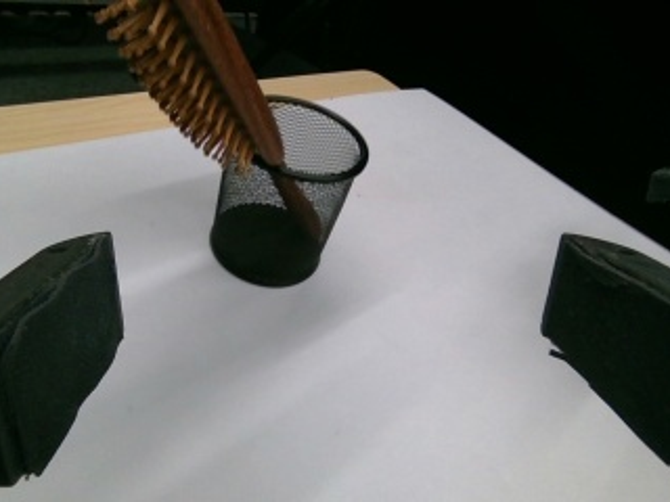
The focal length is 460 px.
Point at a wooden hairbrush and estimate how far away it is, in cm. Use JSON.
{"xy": [172, 34], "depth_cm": 17.2}
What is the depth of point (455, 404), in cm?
28.8
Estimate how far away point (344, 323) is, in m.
0.310
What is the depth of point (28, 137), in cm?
37.1
